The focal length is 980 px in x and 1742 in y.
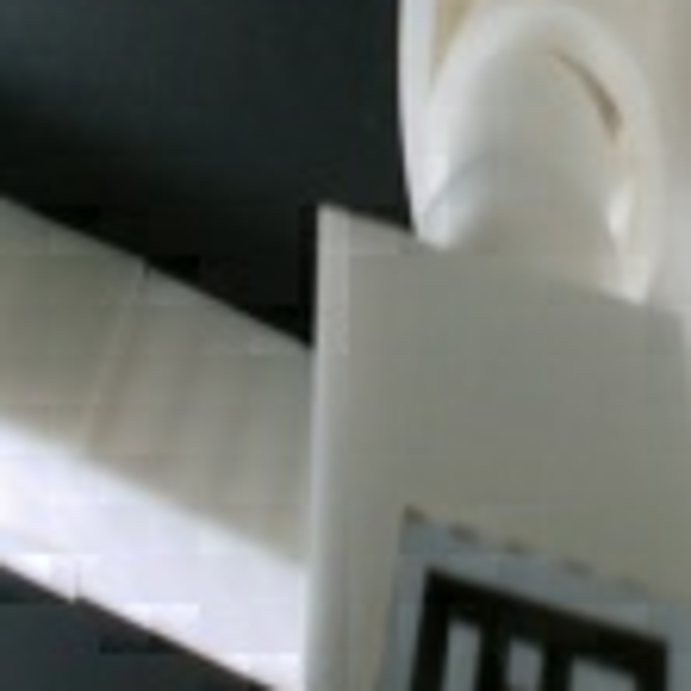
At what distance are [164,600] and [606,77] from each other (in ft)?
0.319

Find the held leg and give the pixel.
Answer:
(532,582)

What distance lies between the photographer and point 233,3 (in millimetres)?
166

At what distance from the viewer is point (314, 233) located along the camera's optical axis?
7.06 inches

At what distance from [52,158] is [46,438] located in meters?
0.033

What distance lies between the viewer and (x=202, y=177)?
18.1 centimetres

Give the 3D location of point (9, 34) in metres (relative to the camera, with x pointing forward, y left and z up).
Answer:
(0.180, 0.058, 0.030)

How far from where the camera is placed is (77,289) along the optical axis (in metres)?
0.186

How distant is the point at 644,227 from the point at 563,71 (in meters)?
0.016

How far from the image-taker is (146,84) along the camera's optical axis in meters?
0.176

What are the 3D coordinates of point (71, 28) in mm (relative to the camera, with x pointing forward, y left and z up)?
(176, 46, 30)

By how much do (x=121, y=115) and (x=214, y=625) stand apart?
0.053 metres

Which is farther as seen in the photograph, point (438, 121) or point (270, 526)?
point (270, 526)

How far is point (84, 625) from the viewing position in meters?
0.239

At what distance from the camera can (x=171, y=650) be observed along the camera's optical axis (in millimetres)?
235

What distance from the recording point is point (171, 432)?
0.573 feet

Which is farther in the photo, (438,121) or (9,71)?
(9,71)
